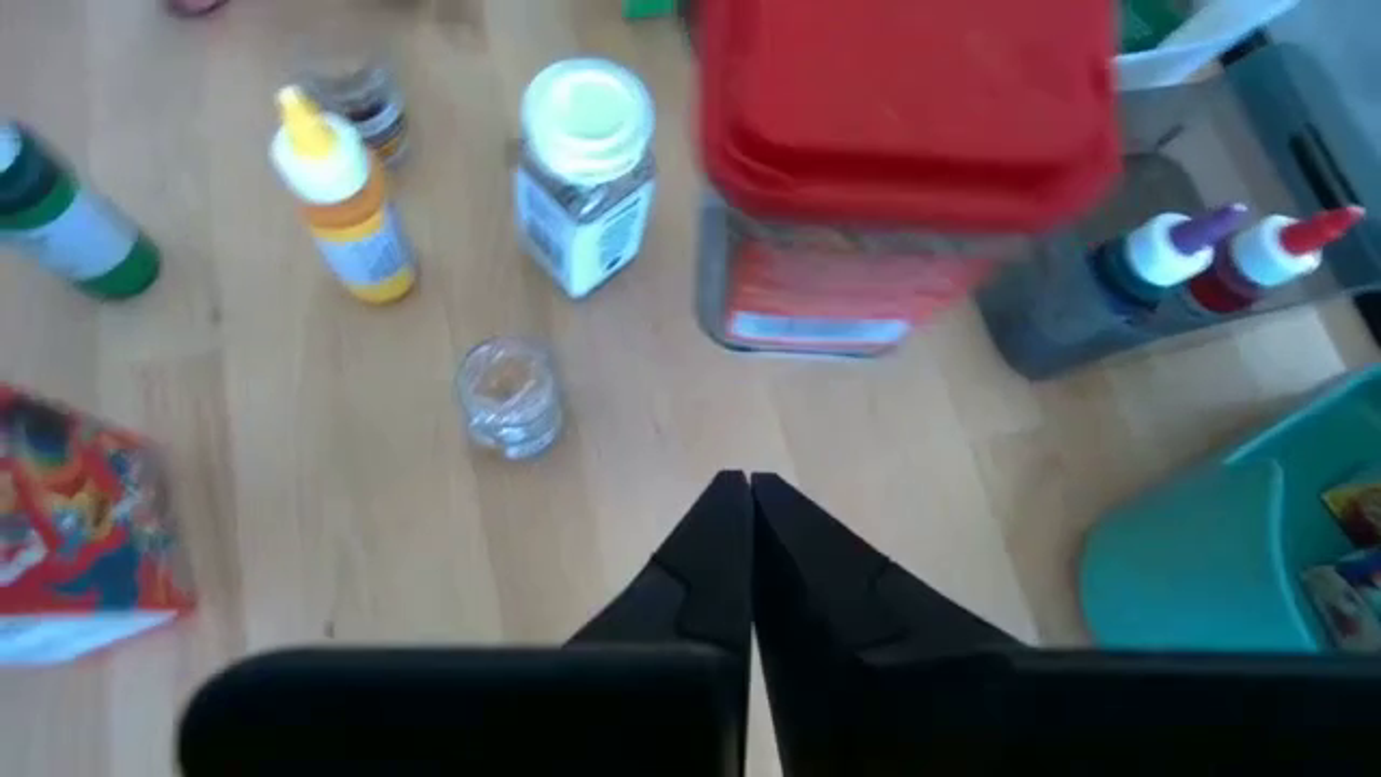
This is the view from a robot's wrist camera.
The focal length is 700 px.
[request] How far away from the viewer does the green bottle at pixel (78, 227) sit? A rough figure will do.
[reply] 10 inches
[request] Which of the yellow squeeze bottle at pixel (346, 206) or the tin at pixel (907, 175) is the shorter distance from the camera?
[reply] the tin
[request] Estimate how far the yellow squeeze bottle at pixel (346, 206) lies from the red cereal box at pixel (78, 529) in the physical scene. A rough figure will do.
[reply] 5 inches
